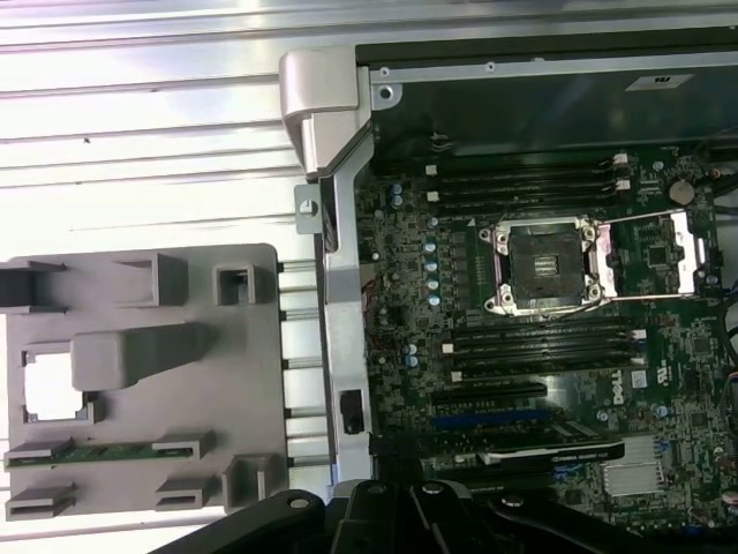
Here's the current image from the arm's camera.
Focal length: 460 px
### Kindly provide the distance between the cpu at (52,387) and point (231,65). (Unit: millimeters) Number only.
295

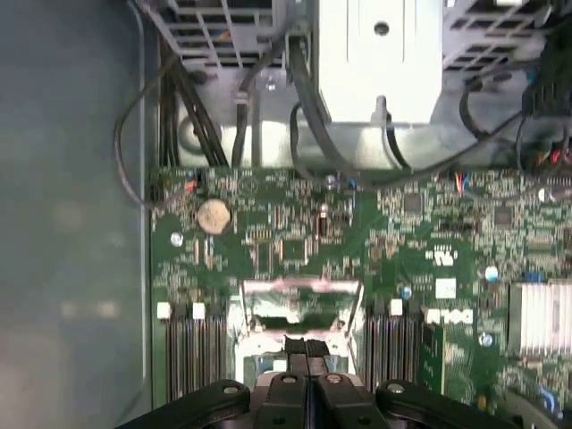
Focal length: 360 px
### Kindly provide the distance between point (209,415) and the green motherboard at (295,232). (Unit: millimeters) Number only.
141

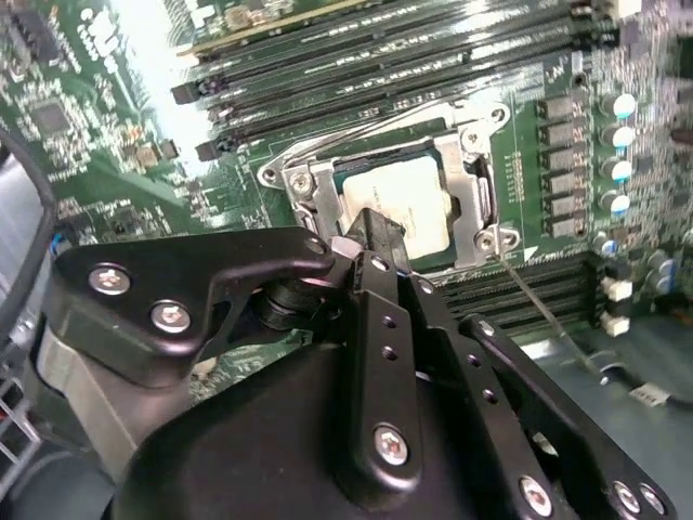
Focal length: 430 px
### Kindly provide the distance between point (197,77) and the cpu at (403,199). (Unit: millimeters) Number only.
92

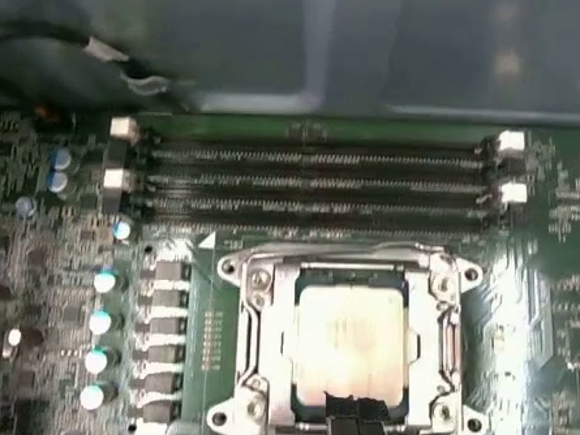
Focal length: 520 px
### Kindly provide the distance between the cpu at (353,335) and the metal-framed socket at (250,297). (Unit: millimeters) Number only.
41

